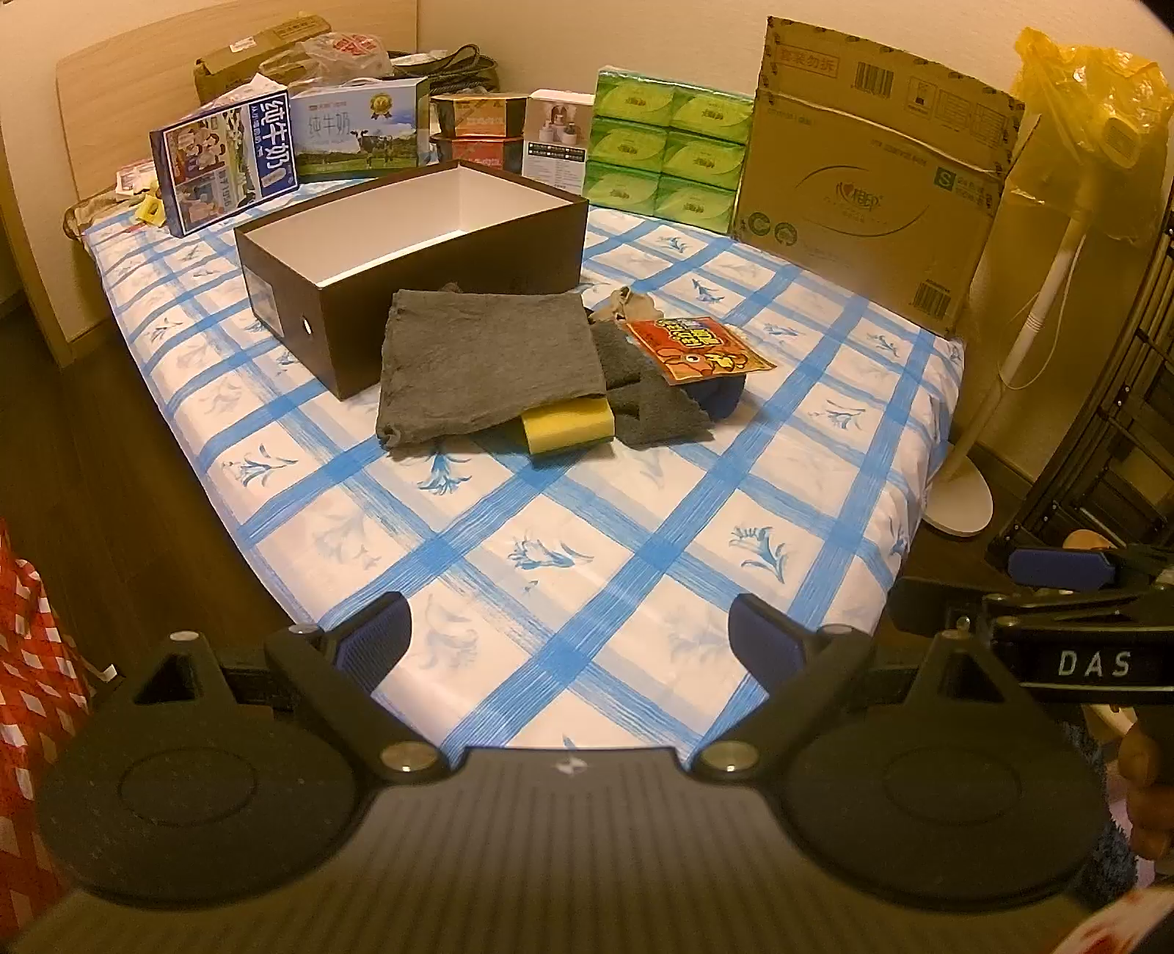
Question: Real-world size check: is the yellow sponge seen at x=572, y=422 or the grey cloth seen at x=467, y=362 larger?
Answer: The grey cloth

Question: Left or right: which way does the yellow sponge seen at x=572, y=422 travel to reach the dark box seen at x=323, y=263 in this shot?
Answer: Left

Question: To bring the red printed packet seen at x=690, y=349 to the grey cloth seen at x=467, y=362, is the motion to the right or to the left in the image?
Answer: Left

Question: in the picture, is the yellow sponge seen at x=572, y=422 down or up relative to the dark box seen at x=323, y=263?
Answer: Down

